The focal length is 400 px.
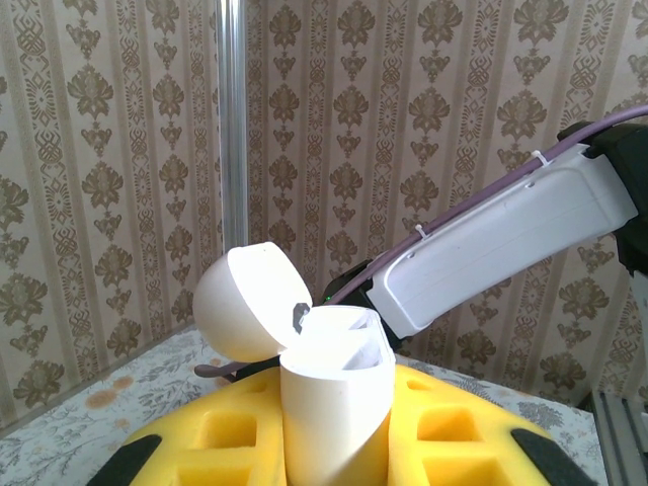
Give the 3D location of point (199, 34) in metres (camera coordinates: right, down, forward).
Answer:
(-0.235, -0.385, 0.721)

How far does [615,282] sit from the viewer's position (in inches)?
23.35

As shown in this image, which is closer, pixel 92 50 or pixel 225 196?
pixel 92 50

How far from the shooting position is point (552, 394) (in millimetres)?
681

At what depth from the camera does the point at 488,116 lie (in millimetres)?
616

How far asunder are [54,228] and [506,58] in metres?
0.705

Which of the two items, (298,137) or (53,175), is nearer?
(53,175)

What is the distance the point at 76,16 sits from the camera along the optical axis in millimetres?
530

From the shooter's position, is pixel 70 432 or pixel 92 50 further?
pixel 92 50

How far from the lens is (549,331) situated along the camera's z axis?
2.150ft

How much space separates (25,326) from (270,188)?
1.570 feet

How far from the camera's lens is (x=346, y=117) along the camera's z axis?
72.0cm

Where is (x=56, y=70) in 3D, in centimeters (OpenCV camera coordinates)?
(-36.1, -23.1, 52.0)

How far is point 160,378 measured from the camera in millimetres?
631

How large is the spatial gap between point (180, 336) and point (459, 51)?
2.270 ft

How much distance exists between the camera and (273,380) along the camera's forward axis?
0.276 ft

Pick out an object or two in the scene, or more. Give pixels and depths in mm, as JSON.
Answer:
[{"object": "round lid", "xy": [243, 304], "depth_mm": 63}, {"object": "white charging case", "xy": [334, 405], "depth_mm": 64}]

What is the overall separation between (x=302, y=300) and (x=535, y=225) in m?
0.226
